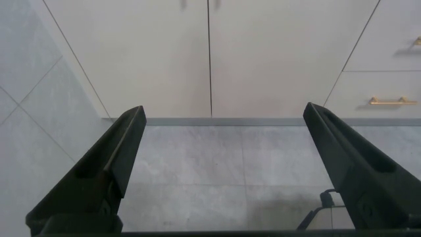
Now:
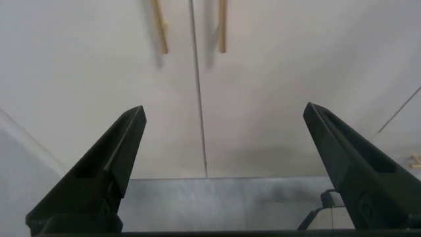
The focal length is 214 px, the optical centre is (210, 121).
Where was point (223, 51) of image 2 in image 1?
out of view
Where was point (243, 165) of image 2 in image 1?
[240, 104]
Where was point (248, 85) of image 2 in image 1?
[242, 24]
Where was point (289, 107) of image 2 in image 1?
[271, 45]
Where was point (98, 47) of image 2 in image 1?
out of view
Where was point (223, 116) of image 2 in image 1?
[225, 51]
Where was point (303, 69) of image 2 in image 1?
[278, 11]
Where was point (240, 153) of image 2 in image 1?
[237, 90]
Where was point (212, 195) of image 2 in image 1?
[215, 137]
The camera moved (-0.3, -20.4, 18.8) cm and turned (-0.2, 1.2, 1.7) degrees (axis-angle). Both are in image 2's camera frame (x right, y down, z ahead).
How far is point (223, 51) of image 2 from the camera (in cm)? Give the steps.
In image 1: out of view, so can't triangulate
Depth by eye ≈ 30.6 cm
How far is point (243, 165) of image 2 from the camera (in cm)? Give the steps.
In image 1: (240, 104)
Lens distortion: small
With the camera's turn undone = (240, 104) rotated by (0.2, -1.2, -1.7) degrees = (235, 102)
Parallax in y = 102 - 165 = -63 px
Pixels from centre = 102 - 121 = -19 px
Depth = (focal length * move down - pixels from centre * move ahead) / parallax = (214 * (-20.4) - (-19) * 18.8) / (-63) = (-4365.6 - (-357.2)) / (-63) = -4008.4 / (-63) = 63.6 cm
